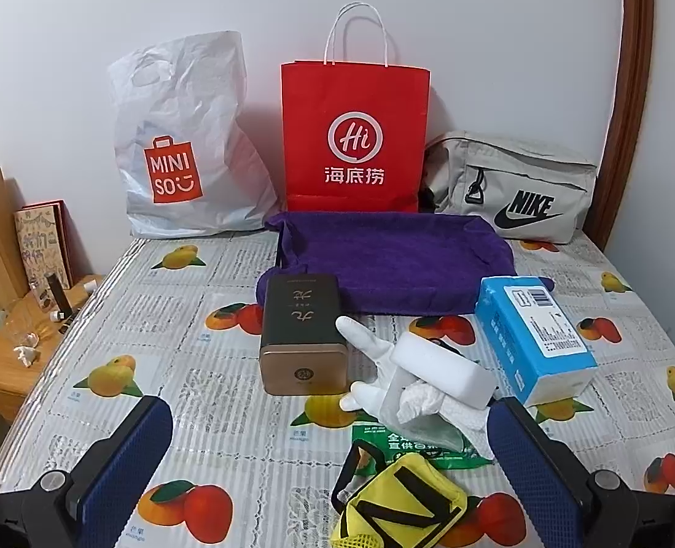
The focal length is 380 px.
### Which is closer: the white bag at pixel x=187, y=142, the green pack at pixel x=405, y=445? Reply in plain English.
Between the green pack at pixel x=405, y=445 and the white bag at pixel x=187, y=142, the nearer to the camera turns out to be the green pack.

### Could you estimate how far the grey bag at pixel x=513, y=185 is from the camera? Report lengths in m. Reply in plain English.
The grey bag at pixel x=513, y=185 sits 0.597 metres from the camera.

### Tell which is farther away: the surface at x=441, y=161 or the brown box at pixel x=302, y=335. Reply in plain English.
In this photo, of the surface at x=441, y=161 and the brown box at pixel x=302, y=335, the more distant one is the surface at x=441, y=161.

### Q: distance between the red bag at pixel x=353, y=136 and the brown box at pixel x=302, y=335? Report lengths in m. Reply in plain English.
The actual distance between the red bag at pixel x=353, y=136 and the brown box at pixel x=302, y=335 is close to 0.360 metres.

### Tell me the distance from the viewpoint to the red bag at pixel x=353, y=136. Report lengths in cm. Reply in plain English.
The distance between the lens and the red bag at pixel x=353, y=136 is 56.8 centimetres.

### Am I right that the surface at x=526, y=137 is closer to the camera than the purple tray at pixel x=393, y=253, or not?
no

